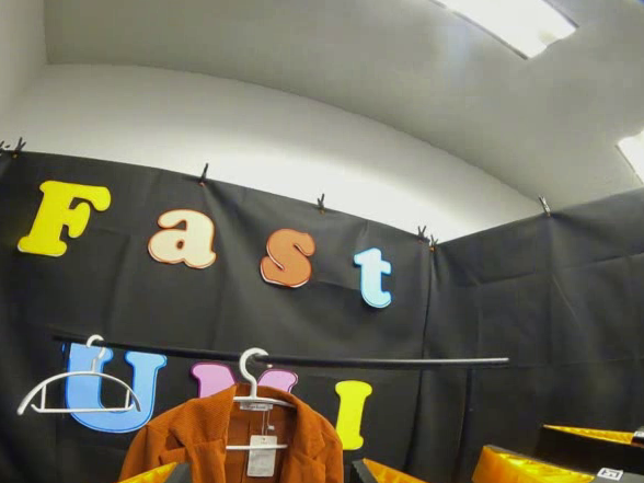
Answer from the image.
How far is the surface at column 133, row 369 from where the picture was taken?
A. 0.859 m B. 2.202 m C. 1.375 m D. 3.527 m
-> A.
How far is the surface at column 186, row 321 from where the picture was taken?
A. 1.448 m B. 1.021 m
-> B.
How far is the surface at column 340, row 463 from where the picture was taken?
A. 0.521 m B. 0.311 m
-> A.
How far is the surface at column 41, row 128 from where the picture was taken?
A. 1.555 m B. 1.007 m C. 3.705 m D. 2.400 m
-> A.
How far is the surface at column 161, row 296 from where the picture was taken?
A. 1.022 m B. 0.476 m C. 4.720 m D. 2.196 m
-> A.
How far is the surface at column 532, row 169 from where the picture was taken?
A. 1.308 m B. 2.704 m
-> B.
